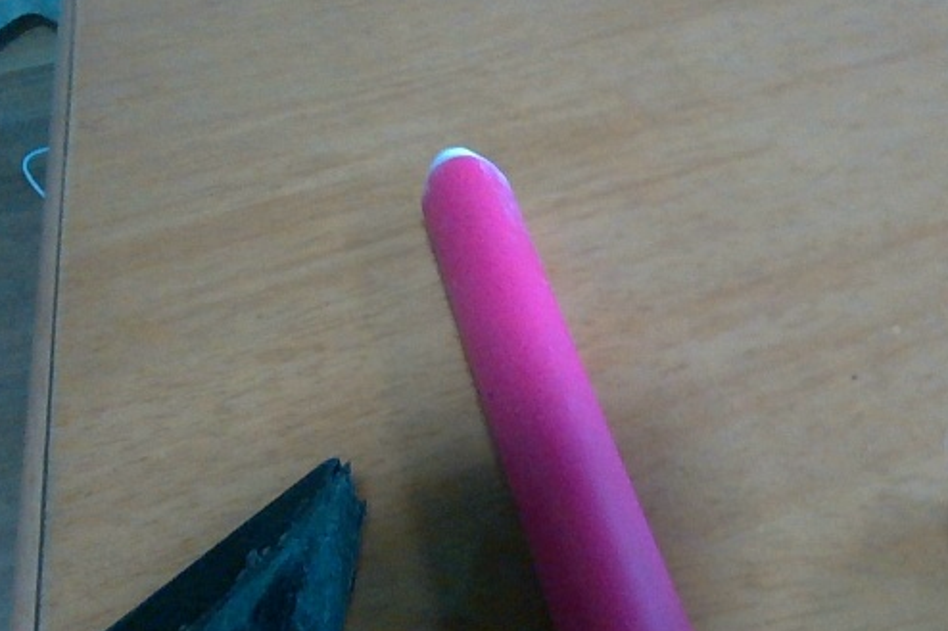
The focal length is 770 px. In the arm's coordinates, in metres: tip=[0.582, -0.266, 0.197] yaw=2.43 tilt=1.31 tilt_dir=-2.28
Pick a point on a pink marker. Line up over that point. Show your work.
Pink marker: at (555, 488)
Where the gripper would land: (656, 525)
Error right in the picture: about -0.013 m
Error up in the picture: about -0.002 m
Picture right, in the arm's axes = (cos(yaw), sin(yaw)) = (cos(2.43), sin(2.43)) = (-0.757, 0.653)
Picture up, in the arm's axes = (-sin(yaw), cos(yaw)) = (-0.653, -0.757)
Move = error right * picture right + error up * picture up = -0.013 * (-0.757, 0.653) + (-0.002) * (-0.653, -0.757) = (0.011, -0.007) m
Goal = tip + move = (0.582, -0.266) + (0.011, -0.007) = (0.593, -0.273) m
Length of the move = sqrt(0.011^2 + (-0.007)^2) = 0.013 m
Already lined up (within 0.02 m)? 0.013 < 0.02, so yes
